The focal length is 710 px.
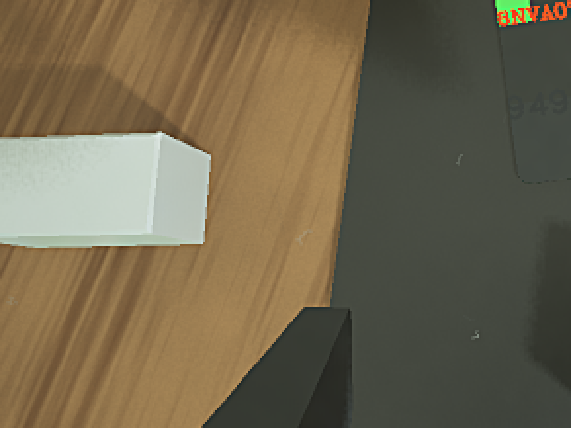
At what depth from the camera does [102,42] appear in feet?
0.72

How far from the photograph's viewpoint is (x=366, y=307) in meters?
0.18

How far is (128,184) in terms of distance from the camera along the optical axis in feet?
0.58

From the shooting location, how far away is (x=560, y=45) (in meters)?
0.17

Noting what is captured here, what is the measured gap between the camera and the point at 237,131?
0.660 feet

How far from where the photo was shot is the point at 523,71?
17.4 cm

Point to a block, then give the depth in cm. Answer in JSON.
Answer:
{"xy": [87, 192], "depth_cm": 18.1}
